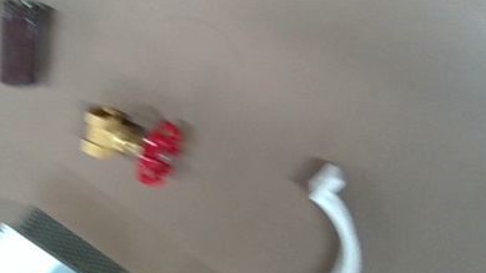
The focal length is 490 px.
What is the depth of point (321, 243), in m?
0.42
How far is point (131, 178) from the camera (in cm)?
41.0
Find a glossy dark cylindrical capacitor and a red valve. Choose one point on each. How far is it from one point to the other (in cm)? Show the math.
Glossy dark cylindrical capacitor: pixel (23, 18), depth ~ 34.9 cm
Red valve: pixel (161, 142), depth ~ 35.3 cm
Gap in the image plane ~ 13.5 cm
Depth gap = 35.3 - 34.9 = 0.4 cm
Straight-line distance = sqrt(gap in the image plane**2 + depth gap**2) = sqrt(13.5**2 + 0.4**2) = 13.5 cm
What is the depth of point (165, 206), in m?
0.42
